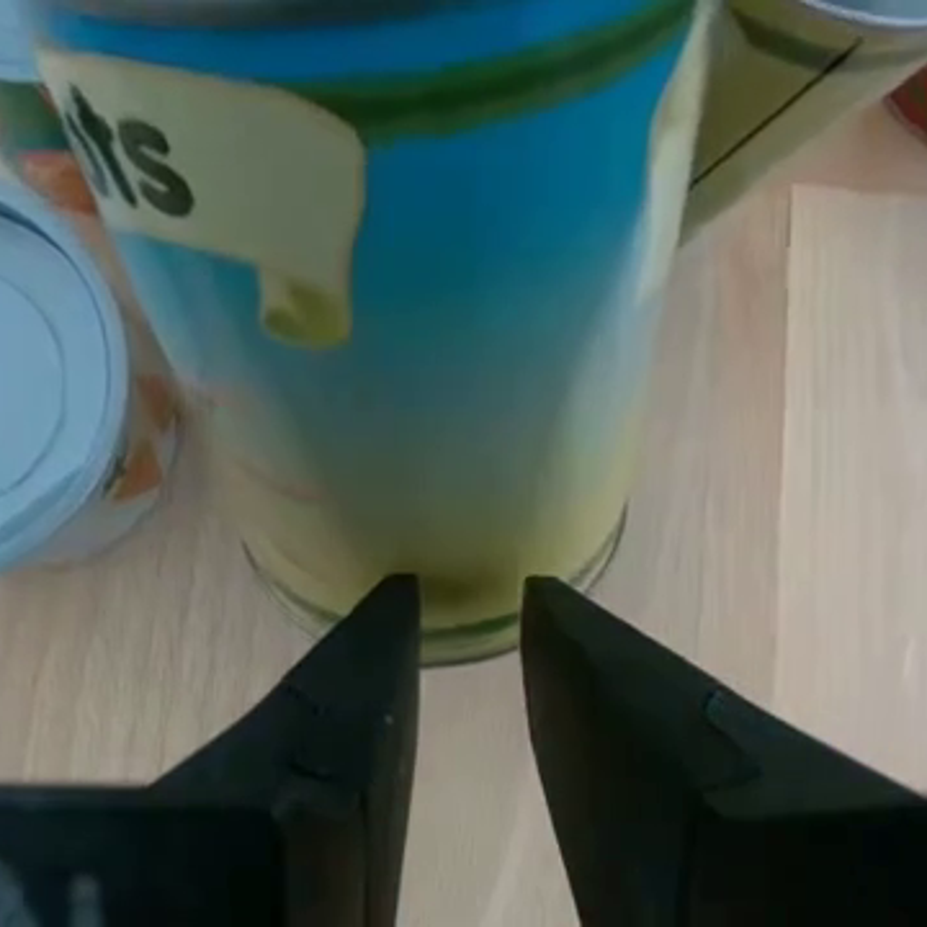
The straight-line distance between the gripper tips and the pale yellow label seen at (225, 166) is 0.065 metres.
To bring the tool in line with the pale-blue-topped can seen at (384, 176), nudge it left.
